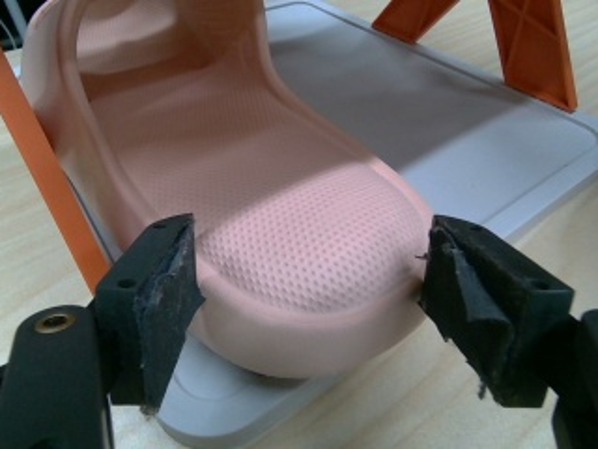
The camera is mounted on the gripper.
quick check: pixel (451, 296) or pixel (195, 171) closer to cam?
Answer: Pixel (451, 296) sits closer.
Range to pixel (271, 279) in cm?
Answer: I'd say 10.6 centimetres.
From this vantage point, how far off is pixel (456, 75) in cm?
Answer: 24.3 centimetres or so.
From the camera's viewpoint, is pixel (567, 58) closer in than pixel (68, 279)? Reply YES or NO.
Answer: NO
depth from camera for pixel (236, 107)
In cm, please.
Answer: It's roughly 16.7 centimetres from the lens.
